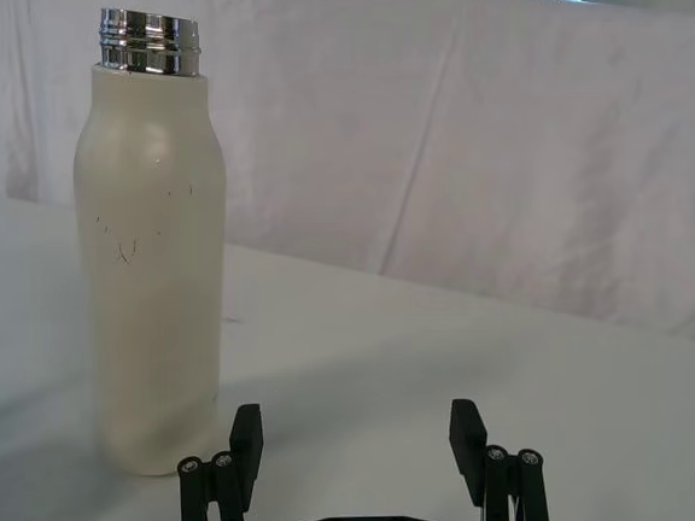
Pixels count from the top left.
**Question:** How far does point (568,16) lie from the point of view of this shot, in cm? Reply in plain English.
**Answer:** Point (568,16) is at a depth of 47.2 cm.

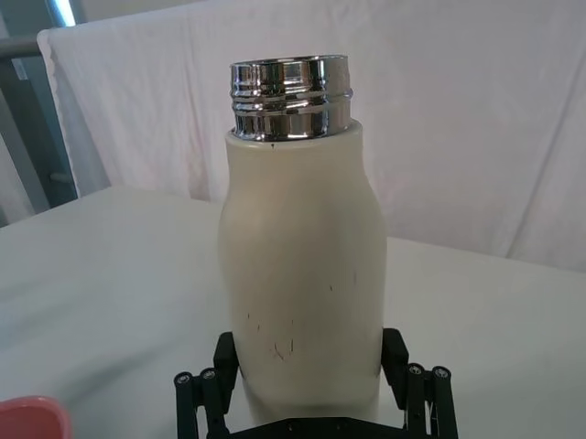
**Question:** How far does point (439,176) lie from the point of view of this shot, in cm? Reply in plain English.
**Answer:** Point (439,176) is at a depth of 45.9 cm.

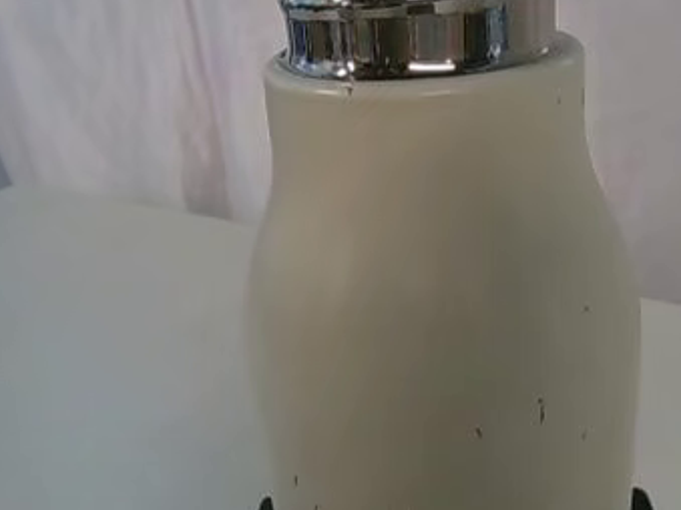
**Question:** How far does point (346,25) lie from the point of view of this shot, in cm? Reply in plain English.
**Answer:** Point (346,25) is at a depth of 10.6 cm.

